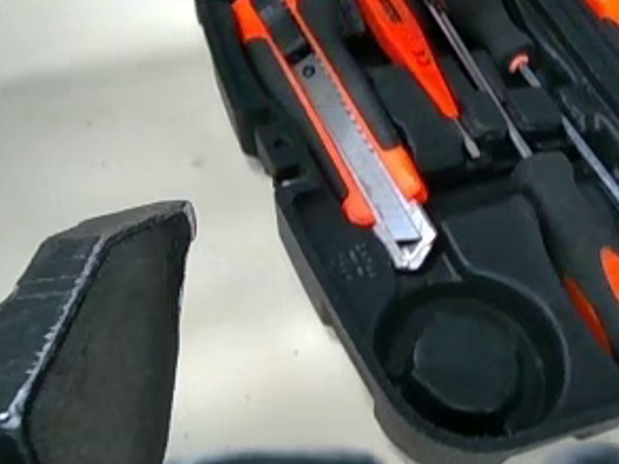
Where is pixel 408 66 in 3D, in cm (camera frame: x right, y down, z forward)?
(3.8, -6.4, 31.5)

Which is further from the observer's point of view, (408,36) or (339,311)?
(408,36)

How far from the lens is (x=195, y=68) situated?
33.1cm

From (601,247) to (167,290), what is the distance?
0.673ft

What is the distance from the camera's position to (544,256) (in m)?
0.27

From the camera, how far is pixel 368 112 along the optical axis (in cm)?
29.5

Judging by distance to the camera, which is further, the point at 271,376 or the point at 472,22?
the point at 472,22

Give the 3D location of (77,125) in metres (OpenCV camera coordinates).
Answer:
(-0.082, -0.039, 0.309)

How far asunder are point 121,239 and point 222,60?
0.780 feet

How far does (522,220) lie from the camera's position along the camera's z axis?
27.4cm

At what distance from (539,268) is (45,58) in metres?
0.20

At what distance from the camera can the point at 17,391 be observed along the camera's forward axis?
0.205ft

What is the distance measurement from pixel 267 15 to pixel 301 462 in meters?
0.28

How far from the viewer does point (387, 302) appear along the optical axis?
0.26 metres

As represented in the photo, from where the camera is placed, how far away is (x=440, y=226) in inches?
10.73

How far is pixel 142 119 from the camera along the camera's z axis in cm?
31.3

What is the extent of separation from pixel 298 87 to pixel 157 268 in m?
0.22

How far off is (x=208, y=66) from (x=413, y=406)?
0.16 metres

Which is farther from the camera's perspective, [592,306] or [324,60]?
[324,60]

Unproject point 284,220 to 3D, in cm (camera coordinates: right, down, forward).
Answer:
(-0.7, -0.4, 26.7)

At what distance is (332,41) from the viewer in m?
0.32
